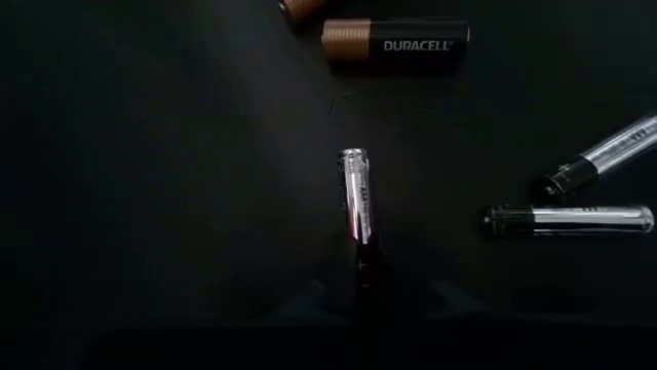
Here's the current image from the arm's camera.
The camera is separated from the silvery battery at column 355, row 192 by 95 millimetres.
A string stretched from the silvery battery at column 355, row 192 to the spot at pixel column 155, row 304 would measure 70 millimetres.
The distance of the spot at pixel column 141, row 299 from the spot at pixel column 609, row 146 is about 141 millimetres.
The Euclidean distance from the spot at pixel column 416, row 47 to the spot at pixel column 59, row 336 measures 142 millimetres.
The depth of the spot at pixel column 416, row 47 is 98 millimetres.
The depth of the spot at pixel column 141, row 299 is 103 millimetres.
